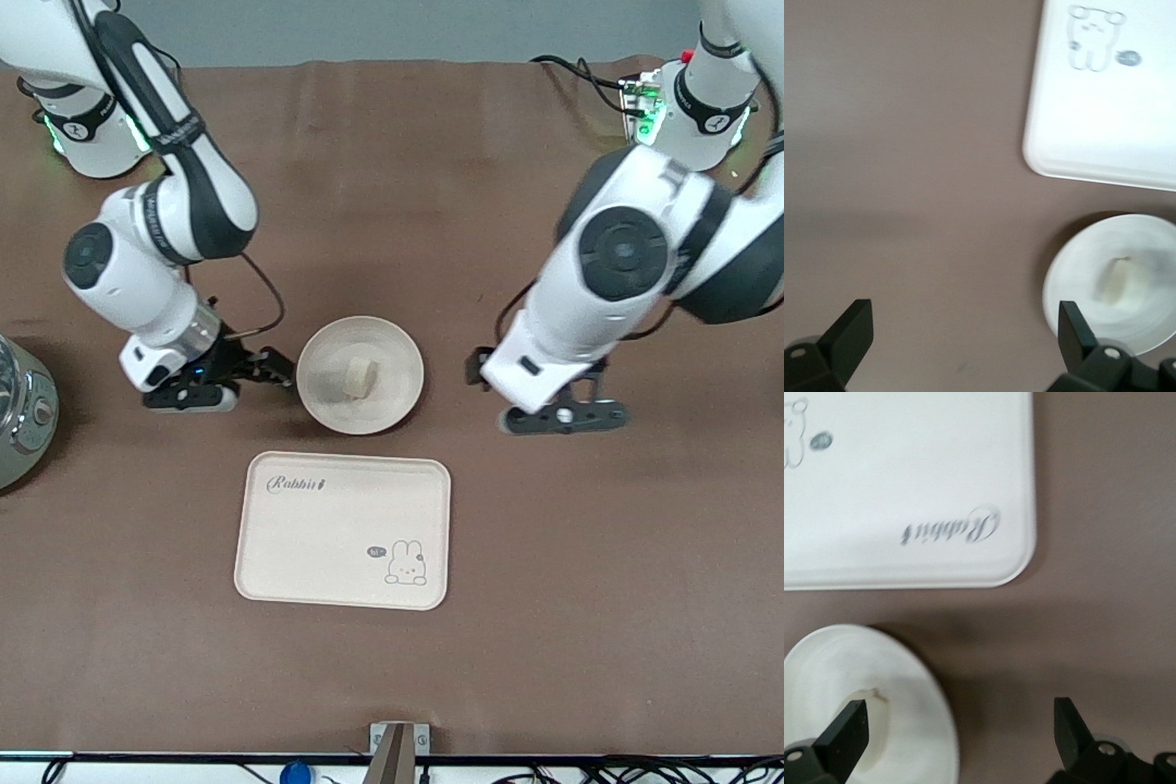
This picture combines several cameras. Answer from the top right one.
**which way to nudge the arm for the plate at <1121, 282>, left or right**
right

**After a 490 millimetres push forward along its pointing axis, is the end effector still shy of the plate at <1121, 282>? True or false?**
false

